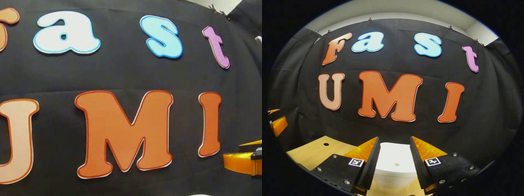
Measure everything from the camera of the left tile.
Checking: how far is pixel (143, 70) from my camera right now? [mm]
The camera is 691 mm from pixel (143, 70).

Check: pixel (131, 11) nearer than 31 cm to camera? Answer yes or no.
No.

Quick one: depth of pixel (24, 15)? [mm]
Somewhere near 586 mm.

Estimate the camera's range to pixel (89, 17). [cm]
Roughly 67.2 cm from the viewpoint.

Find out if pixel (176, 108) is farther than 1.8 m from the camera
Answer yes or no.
No.

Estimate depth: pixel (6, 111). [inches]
Somewhere near 19.4 in.

